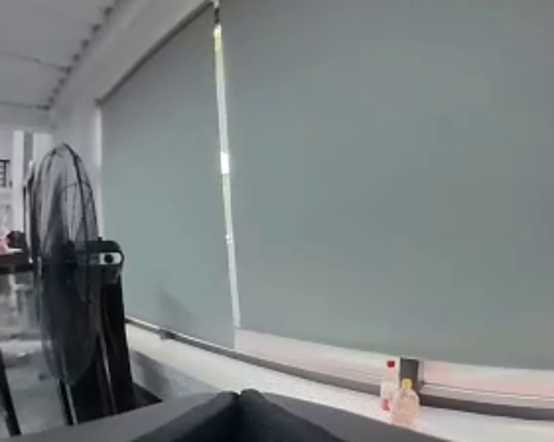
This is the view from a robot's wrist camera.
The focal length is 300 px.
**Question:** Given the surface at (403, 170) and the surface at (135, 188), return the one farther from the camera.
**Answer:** The surface at (135, 188)

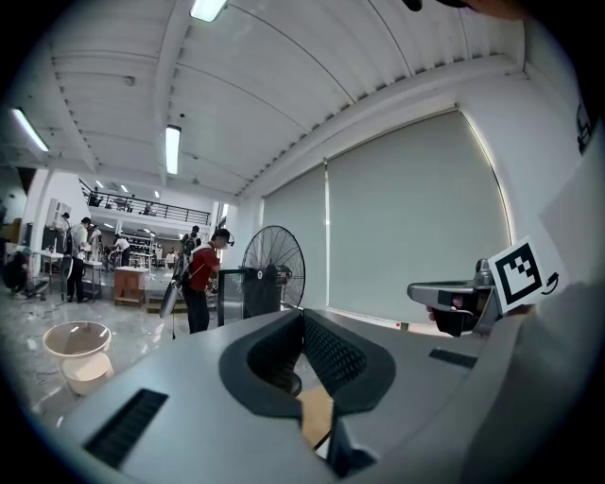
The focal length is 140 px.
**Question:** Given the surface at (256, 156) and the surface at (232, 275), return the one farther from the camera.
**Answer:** The surface at (256, 156)

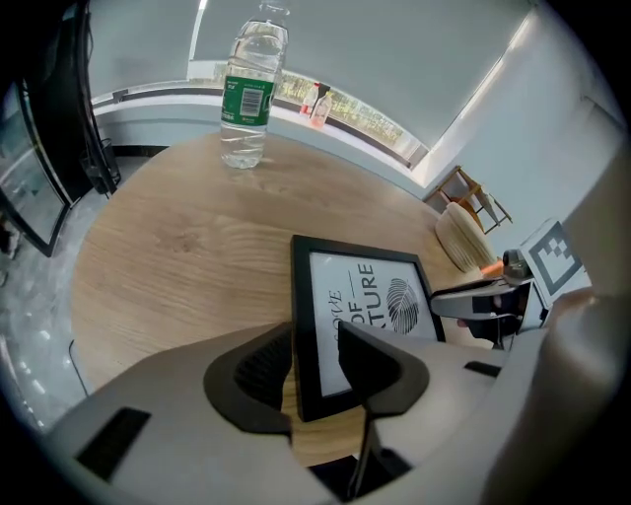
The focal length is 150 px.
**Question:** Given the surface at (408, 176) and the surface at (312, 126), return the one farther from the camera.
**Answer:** The surface at (408, 176)

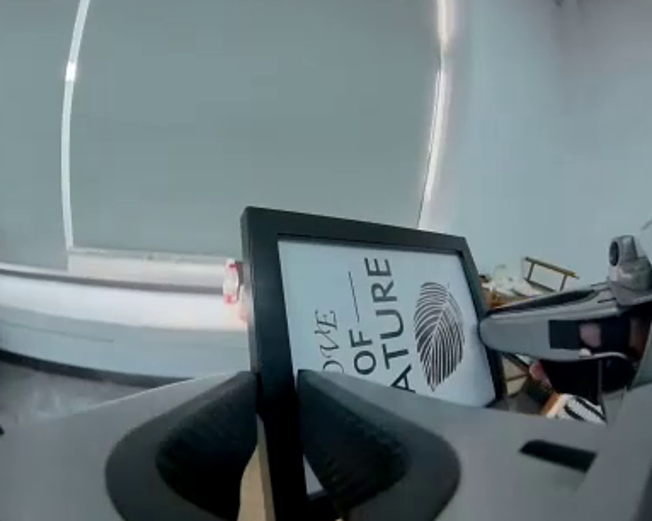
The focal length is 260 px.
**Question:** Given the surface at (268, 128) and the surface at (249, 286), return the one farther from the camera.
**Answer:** The surface at (268, 128)

